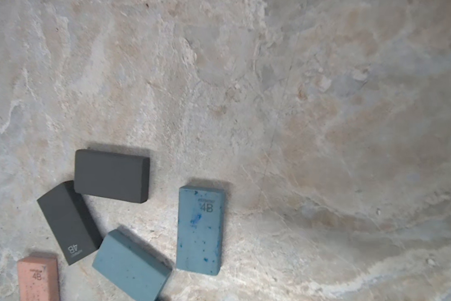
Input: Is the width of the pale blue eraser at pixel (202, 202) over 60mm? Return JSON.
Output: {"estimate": false}
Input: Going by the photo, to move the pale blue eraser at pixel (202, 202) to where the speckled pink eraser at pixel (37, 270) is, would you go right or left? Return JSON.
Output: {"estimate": "left"}
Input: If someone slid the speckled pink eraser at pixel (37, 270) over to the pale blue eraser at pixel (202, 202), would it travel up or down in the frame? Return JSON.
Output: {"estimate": "up"}
